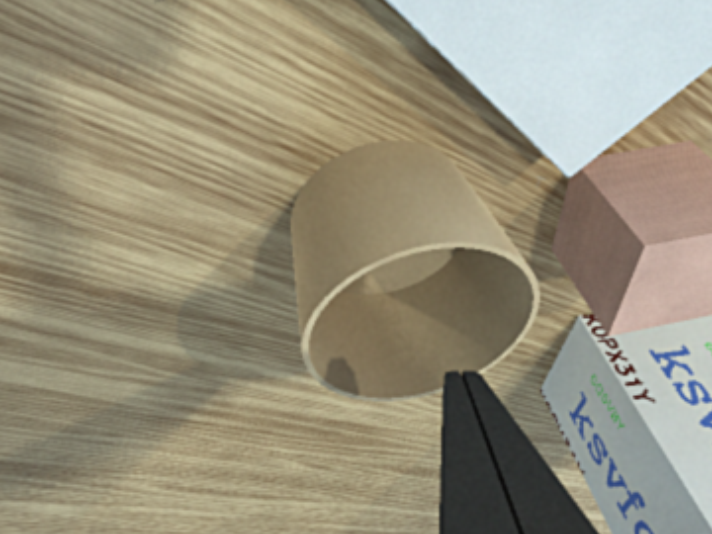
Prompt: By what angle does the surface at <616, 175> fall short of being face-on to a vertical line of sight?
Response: 90°

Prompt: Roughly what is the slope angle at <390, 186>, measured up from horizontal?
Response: 86°

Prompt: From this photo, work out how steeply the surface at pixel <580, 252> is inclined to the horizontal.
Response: 90°

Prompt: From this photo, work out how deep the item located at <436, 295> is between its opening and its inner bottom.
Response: 3.3 cm

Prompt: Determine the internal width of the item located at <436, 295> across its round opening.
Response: 5.2 cm

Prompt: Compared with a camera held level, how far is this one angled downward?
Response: 43°

